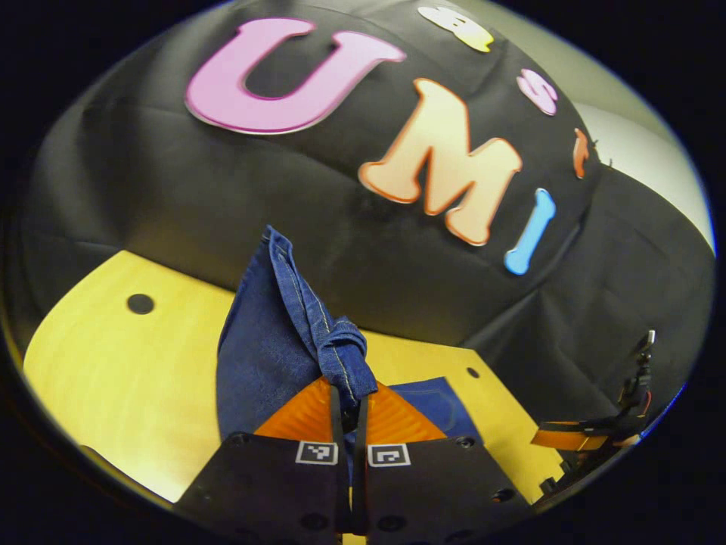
Prompt: What distance is the point at (476, 178) from the camera at?
Response: ~44.3 centimetres

Prompt: The point at (423, 256) vs the point at (397, 400), which is nearer the lens?
Response: the point at (397, 400)

Prompt: how far away is the point at (364, 185) from the camera in this shot
Response: ~40.0 centimetres

Prompt: Which has the larger distance to the camera, the point at (307, 117) or the point at (182, 408)?
Response: the point at (307, 117)

Prompt: Depth reading at the point at (435, 144)?
Response: ~38.2 centimetres

Prompt: Any idea how far the point at (182, 408) is from the point at (435, 144)?
Response: ~61.5 centimetres

